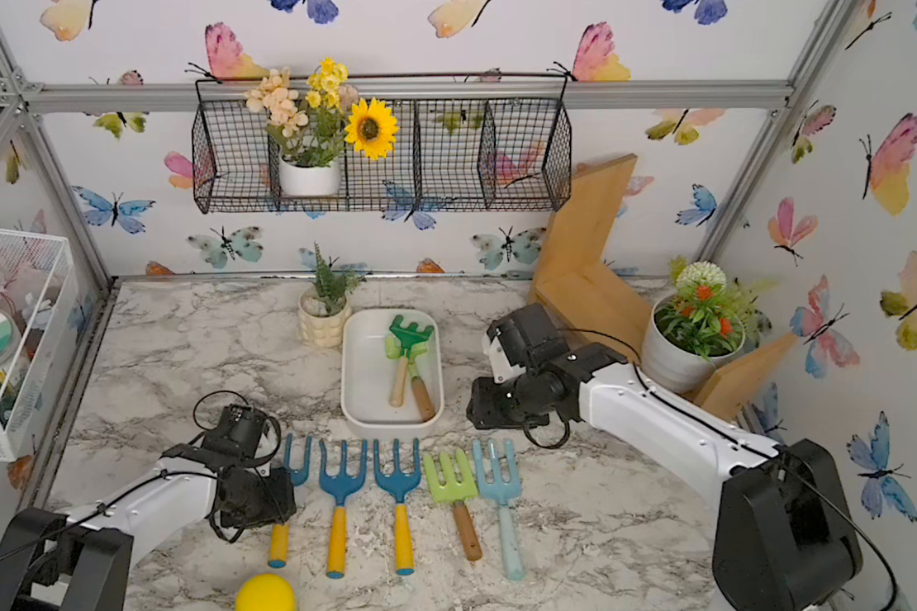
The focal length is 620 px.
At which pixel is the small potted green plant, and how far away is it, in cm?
(324, 308), 112.2 cm
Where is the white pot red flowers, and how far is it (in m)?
(705, 317), 0.837 m
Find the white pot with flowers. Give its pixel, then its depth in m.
(310, 129), 0.880 m
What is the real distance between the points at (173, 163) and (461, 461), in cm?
69.5
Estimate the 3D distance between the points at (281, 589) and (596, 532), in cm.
46.7
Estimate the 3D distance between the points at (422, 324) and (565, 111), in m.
0.403
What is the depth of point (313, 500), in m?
0.947
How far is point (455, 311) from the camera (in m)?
1.191
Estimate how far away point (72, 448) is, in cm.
99.7
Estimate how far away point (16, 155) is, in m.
0.990
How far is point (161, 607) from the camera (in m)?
0.847
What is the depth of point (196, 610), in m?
0.845
